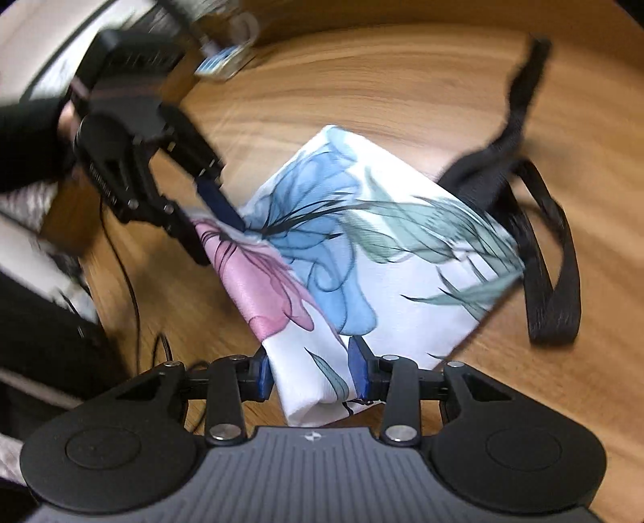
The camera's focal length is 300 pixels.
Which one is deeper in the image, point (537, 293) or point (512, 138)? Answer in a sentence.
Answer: Of point (512, 138) and point (537, 293), the more distant from the viewpoint is point (512, 138).
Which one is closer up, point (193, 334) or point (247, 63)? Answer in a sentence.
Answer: Measured from the camera, the closer of point (193, 334) and point (247, 63) is point (193, 334).
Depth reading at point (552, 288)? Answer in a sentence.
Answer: From the viewpoint of this photo, point (552, 288) is 14 cm away.
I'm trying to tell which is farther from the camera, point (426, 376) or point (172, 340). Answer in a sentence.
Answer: Seen from the camera, of point (426, 376) and point (172, 340) the further one is point (172, 340).
